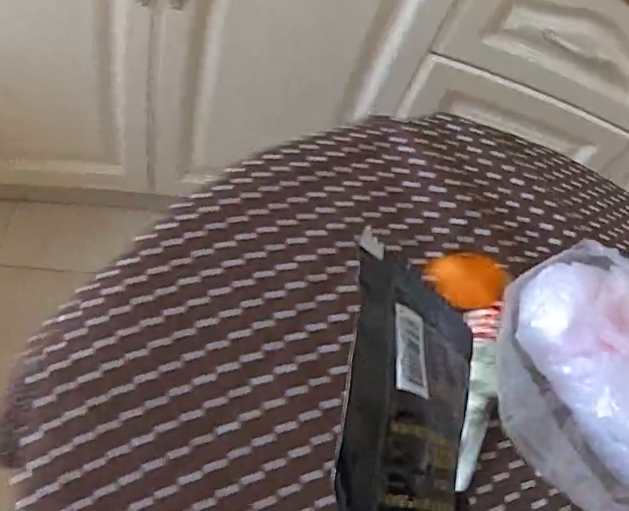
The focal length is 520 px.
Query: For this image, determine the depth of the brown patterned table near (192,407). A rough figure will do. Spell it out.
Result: two hundred fourteen millimetres
